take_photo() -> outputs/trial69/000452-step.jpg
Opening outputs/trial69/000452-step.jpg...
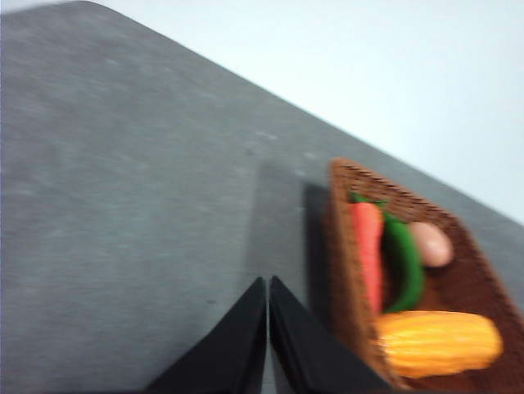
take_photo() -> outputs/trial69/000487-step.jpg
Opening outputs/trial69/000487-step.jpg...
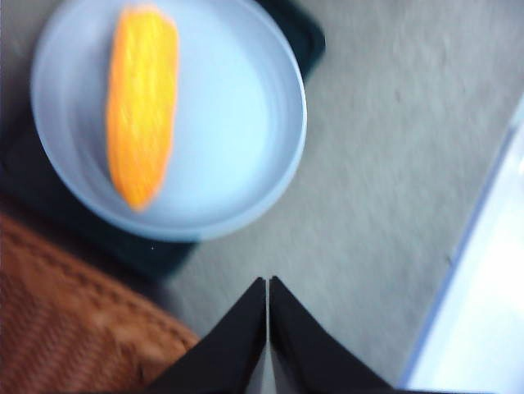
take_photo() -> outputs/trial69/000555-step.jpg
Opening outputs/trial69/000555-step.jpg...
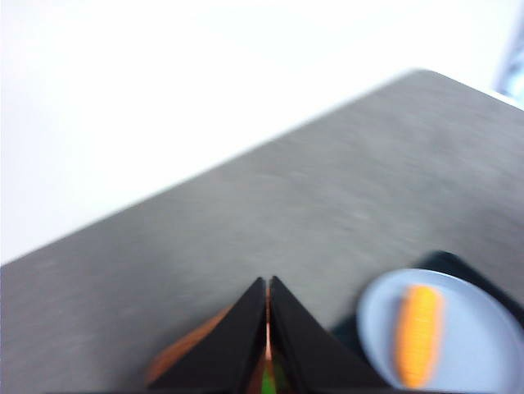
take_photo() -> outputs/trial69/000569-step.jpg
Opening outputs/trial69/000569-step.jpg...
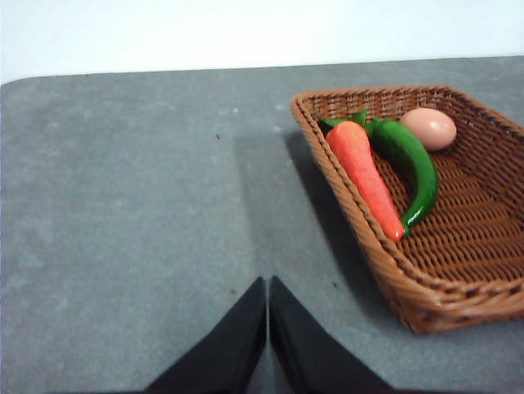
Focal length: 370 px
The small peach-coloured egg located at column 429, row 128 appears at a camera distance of 38.9 cm.
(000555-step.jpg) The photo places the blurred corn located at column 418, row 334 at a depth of 47.7 cm.
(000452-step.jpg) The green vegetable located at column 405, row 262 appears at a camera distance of 37.7 cm.
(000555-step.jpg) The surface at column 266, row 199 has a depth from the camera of 71.9 cm.
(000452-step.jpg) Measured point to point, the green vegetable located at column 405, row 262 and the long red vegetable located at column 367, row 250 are 5.9 cm apart.
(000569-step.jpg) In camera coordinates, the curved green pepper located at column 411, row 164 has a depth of 34.5 cm.
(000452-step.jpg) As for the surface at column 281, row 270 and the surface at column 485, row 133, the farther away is the surface at column 485, row 133.
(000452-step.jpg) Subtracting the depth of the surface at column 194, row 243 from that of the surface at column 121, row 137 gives 7.0 cm.
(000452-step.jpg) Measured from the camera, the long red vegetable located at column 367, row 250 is 34.5 cm away.
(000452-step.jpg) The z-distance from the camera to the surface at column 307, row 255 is 37.4 cm.
